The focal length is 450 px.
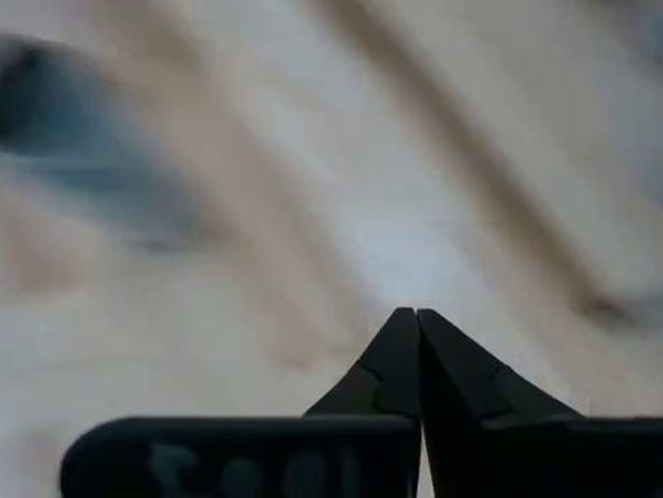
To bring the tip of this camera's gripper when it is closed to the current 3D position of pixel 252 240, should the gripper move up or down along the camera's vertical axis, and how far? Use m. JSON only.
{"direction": "up", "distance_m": 0.026}

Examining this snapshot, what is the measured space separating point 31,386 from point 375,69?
1.120 ft

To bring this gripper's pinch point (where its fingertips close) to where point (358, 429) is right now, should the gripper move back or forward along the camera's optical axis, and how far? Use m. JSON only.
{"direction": "back", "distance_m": 0.073}

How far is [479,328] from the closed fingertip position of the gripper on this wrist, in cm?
21.9

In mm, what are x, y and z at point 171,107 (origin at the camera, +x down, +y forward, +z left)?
(-112, 369, 125)

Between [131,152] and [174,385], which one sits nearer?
[174,385]

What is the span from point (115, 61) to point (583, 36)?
1.206 ft

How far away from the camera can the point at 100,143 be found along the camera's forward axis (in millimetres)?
364

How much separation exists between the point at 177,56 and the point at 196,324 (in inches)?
8.70

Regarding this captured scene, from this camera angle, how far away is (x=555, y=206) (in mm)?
281

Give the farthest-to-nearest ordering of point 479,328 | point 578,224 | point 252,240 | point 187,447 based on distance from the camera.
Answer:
point 252,240 → point 479,328 → point 578,224 → point 187,447

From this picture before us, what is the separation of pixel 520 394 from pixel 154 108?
37.4 centimetres

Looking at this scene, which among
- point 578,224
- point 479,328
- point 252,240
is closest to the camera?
point 578,224

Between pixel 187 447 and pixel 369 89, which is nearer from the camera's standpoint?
pixel 187 447

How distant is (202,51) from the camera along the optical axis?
1.248 ft

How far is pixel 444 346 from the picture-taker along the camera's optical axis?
0.267 ft

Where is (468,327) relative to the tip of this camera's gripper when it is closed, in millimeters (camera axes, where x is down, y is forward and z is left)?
(36, 200, -76)

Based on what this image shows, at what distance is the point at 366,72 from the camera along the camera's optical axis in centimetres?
36.6

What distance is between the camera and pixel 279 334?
1.039 ft

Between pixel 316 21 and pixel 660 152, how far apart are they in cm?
28.5

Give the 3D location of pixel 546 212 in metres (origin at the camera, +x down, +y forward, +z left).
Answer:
(-0.024, 0.280, -0.140)

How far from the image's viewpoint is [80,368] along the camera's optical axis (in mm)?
321

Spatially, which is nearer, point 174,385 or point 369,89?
point 174,385

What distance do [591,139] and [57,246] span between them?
388mm

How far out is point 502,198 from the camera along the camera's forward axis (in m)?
0.33

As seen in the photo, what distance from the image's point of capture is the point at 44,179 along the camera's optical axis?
1.178ft

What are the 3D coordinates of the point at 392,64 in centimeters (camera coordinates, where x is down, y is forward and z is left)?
(-15.2, 36.7, -5.2)
